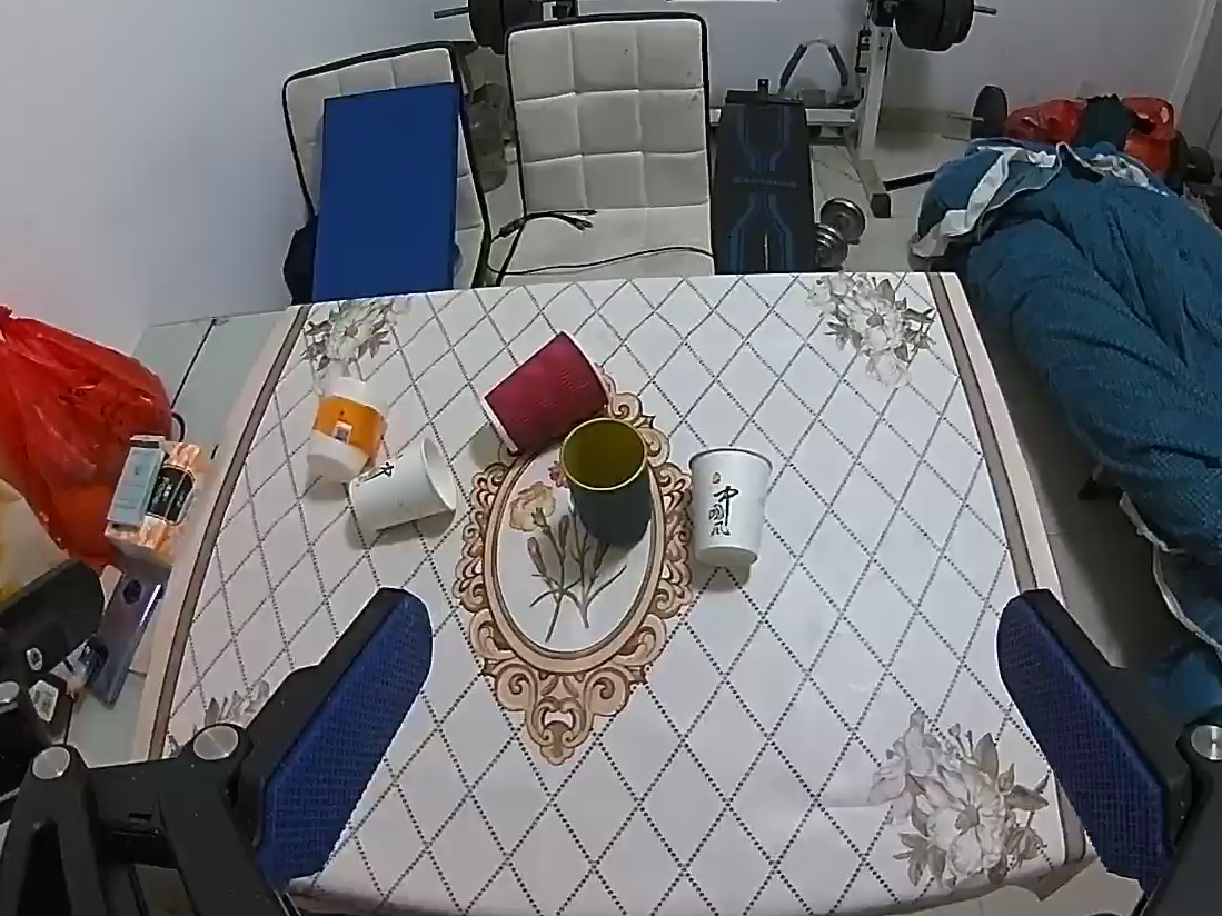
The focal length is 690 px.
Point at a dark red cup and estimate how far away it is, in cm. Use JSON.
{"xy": [554, 388], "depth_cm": 63.2}
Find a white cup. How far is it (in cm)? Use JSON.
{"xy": [727, 478], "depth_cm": 57.4}
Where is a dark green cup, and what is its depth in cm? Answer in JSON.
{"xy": [604, 464], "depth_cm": 56.9}
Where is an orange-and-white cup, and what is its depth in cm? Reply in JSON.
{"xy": [350, 412], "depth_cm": 61.3}
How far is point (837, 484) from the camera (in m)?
0.644
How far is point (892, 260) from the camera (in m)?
1.976
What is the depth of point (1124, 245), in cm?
144.3
